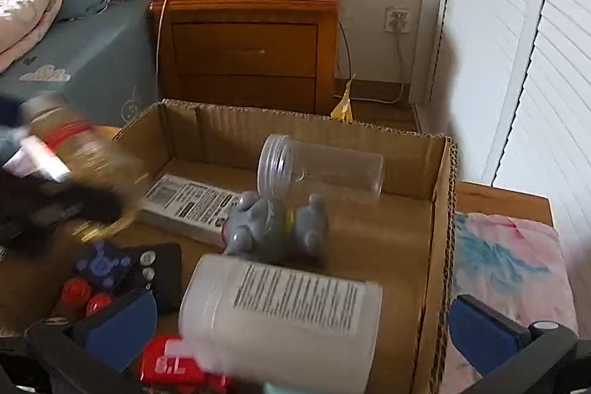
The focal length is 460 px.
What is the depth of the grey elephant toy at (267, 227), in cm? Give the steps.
Real span ≈ 6.9 cm
Edge pixels: (224, 225), (327, 230)
Apparent span = √((327 - 224)² + (230 - 225)²) = 103 px
Distance from the camera = focal length × real span / apparent span = 460 × 6.9 / 103 = 30.8 cm
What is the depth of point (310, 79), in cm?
115.8
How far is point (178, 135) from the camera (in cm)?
39.2
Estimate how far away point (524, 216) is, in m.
0.370
